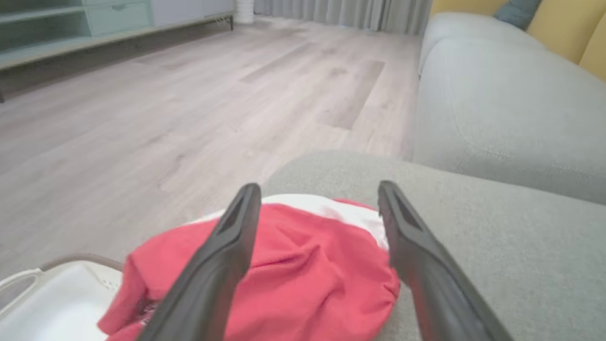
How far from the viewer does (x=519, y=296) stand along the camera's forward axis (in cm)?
22.0

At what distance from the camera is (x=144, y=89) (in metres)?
1.51

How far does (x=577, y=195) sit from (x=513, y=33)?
1.51m

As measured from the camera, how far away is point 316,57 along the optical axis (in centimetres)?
220.5

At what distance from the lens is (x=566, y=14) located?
135.9 cm

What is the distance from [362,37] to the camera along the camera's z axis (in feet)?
9.70

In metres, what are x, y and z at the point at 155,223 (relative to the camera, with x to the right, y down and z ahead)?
(-0.377, 0.136, 0.782)

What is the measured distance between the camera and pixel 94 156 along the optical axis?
1.01 m

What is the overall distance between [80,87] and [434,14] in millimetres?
2553

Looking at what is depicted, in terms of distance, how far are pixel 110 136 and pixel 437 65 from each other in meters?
1.22

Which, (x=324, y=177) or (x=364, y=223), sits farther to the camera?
(x=324, y=177)

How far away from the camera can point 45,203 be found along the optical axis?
0.82m

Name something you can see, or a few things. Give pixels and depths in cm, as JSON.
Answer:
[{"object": "garment", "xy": [305, 293], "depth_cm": 19.3}, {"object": "low cabinet", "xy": [49, 13], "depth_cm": 138.8}]

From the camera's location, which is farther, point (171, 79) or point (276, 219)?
point (171, 79)

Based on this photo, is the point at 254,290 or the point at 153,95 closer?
the point at 254,290

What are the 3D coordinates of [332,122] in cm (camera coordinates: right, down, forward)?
(13.4, -21.3, 131.6)

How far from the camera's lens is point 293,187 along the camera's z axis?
0.35m

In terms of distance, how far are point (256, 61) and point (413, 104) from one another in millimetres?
1092
